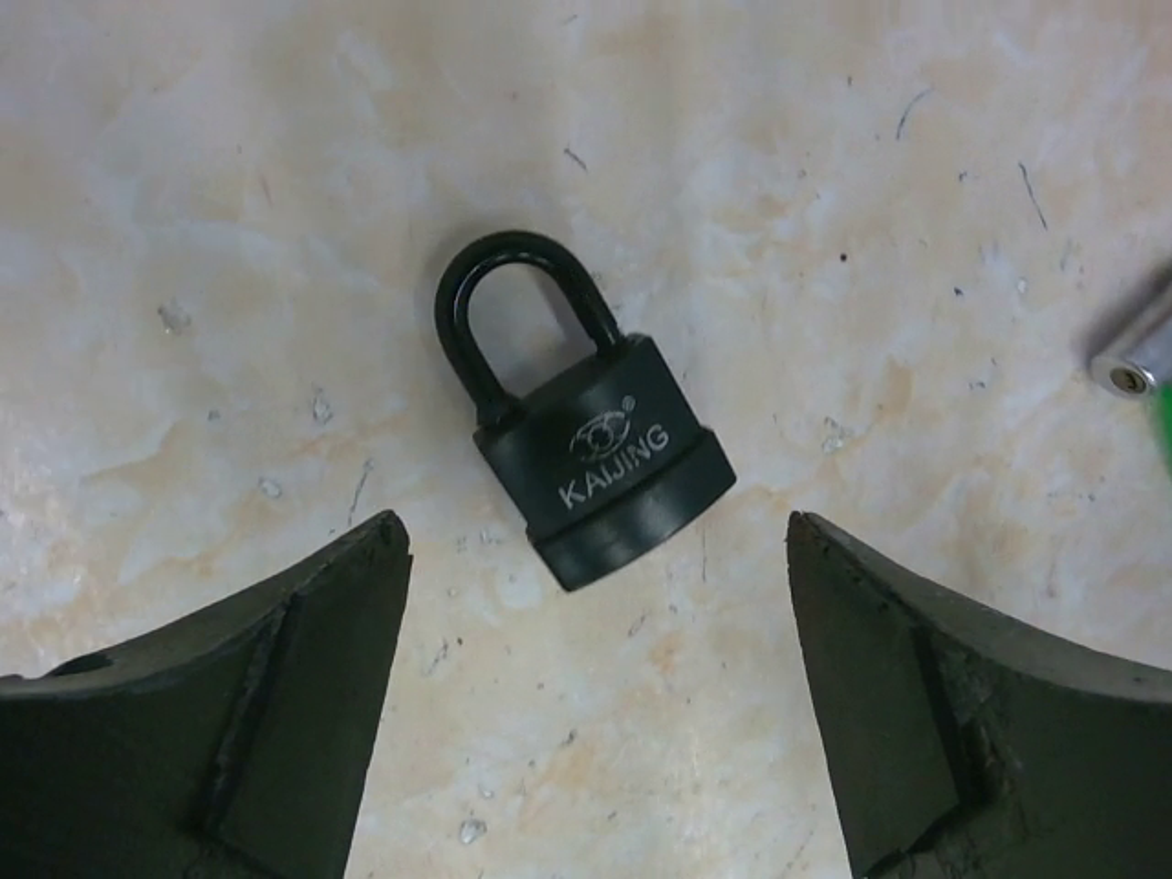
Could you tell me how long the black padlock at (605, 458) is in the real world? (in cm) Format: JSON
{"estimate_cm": 8.8}

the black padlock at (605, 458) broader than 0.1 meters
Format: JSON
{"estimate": false}

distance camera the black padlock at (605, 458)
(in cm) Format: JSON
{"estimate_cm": 18.0}

